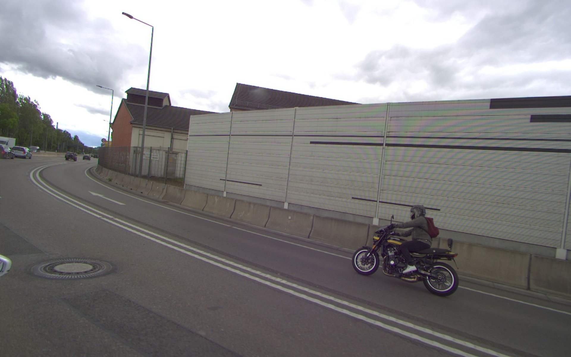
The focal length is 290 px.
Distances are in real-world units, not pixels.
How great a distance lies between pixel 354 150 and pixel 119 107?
119 ft

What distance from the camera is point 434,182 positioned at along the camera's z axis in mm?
9637

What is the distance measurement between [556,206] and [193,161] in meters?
16.0

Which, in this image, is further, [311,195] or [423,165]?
[311,195]

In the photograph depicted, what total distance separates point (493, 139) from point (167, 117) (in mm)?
31763

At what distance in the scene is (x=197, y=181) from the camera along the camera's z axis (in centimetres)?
1698

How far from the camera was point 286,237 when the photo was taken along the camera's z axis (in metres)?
9.94

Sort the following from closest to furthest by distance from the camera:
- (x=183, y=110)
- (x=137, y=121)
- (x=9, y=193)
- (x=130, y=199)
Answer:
1. (x=9, y=193)
2. (x=130, y=199)
3. (x=137, y=121)
4. (x=183, y=110)

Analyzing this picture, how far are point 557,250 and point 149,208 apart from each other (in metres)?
13.8

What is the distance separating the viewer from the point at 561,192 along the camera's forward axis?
7.99 meters

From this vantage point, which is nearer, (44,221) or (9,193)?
(44,221)

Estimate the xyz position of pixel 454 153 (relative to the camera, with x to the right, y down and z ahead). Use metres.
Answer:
(5.34, -1.00, 9.36)

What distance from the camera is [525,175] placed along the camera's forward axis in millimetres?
8410

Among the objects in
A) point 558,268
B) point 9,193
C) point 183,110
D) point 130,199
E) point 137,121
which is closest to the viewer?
point 558,268

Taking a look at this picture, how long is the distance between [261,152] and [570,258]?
11165 mm

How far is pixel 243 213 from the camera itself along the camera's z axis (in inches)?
490

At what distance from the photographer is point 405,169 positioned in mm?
10082

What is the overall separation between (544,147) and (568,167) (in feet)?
2.46

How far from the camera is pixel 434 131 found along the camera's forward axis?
31.7 feet

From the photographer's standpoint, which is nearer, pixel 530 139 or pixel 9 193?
pixel 530 139

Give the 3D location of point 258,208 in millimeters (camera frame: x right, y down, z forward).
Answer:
(-1149, 869, 12031)

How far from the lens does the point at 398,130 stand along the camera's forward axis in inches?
404

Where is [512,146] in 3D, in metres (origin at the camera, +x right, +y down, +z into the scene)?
(6.59, -1.13, 8.57)
